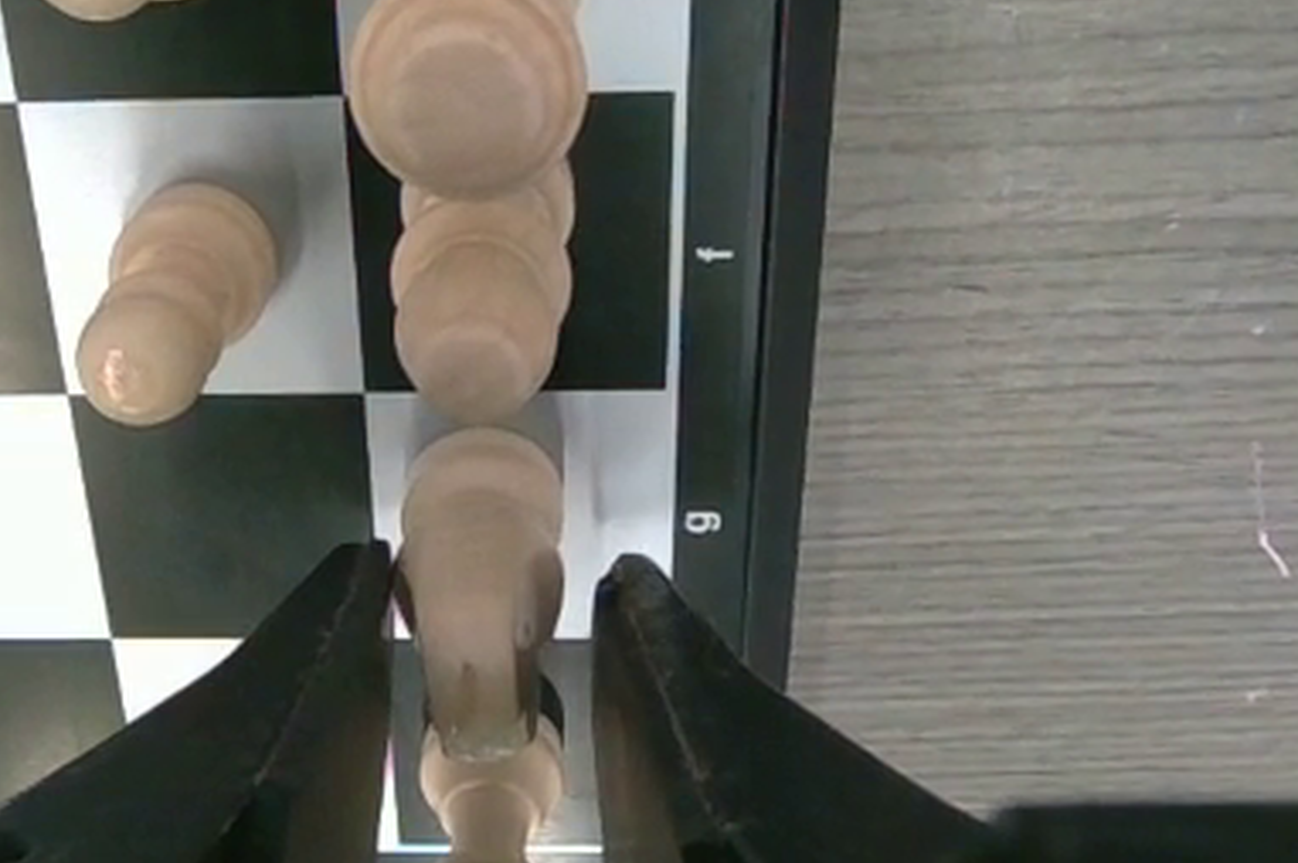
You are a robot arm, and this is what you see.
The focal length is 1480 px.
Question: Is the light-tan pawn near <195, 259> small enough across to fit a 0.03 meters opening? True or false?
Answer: true

